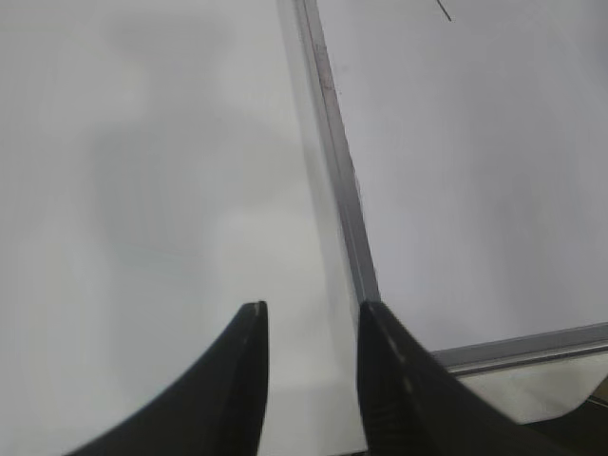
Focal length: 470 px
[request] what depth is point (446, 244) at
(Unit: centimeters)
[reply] 33.6cm
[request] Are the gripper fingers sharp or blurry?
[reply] Blurry
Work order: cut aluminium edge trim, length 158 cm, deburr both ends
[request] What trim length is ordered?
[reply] The trim should be 158 cm long.
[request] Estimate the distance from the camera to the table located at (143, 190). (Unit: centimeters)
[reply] 36.8cm
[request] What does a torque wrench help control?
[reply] How tightly a fastener is turned
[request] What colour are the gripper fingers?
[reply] Black
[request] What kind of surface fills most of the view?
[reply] A smooth, pale flat surface
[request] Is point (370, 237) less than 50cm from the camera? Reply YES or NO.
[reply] YES
